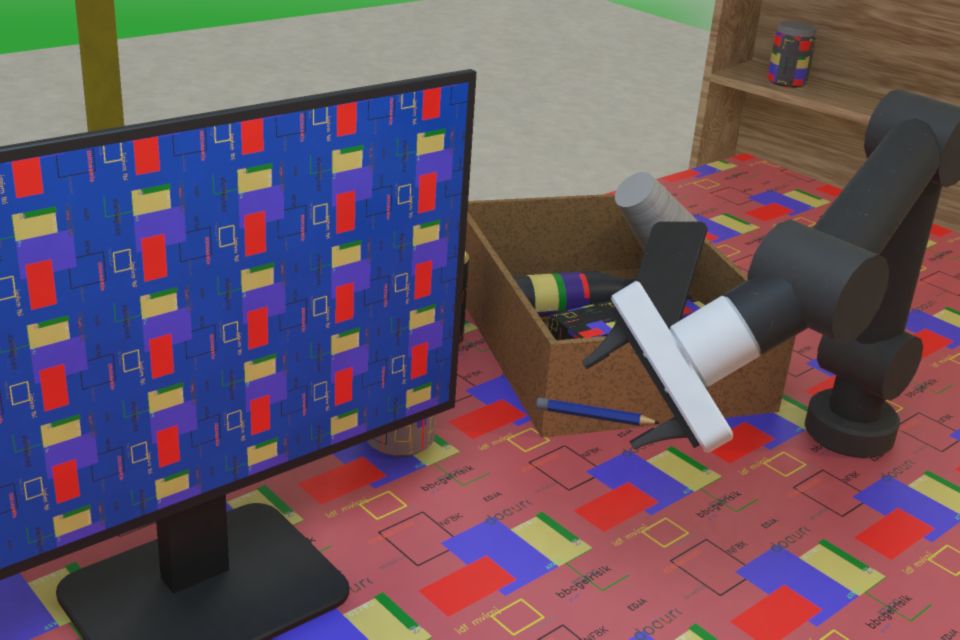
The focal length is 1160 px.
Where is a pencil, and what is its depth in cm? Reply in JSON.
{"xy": [593, 412], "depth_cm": 97.8}
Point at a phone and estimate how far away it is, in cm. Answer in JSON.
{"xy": [671, 265], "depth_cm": 139.5}
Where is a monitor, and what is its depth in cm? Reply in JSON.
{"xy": [220, 340], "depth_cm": 93.1}
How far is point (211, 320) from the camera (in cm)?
91.7
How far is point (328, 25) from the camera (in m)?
6.164
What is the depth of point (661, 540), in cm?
115.0
